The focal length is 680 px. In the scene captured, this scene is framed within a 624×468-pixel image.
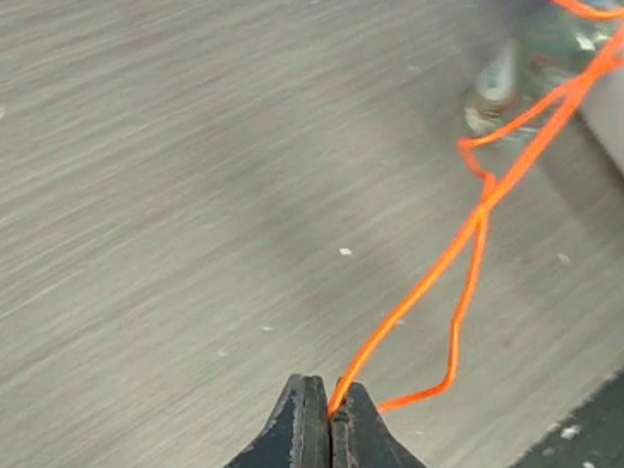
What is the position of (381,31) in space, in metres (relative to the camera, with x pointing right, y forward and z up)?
(0.056, 0.552, 0.159)

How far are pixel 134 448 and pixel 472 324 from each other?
247 mm

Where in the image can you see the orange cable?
(479, 222)

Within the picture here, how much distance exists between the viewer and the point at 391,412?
0.440 meters

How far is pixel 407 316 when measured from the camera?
18.52 inches

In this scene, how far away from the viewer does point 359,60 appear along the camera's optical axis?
0.536 metres

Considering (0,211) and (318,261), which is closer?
(0,211)

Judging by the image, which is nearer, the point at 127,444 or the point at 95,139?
the point at 127,444

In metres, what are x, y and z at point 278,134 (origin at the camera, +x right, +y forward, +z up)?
(-0.023, 0.490, 0.069)

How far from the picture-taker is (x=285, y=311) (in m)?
0.444

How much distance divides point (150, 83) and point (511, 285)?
298 mm

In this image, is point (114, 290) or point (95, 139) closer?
point (114, 290)

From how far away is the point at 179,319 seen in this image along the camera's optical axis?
1.382ft

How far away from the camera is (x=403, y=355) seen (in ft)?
1.500

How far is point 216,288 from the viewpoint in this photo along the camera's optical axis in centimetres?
43.6

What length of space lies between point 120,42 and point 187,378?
0.235m

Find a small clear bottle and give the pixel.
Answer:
(522, 66)

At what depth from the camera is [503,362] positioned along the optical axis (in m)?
0.478

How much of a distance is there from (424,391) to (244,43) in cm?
28.1
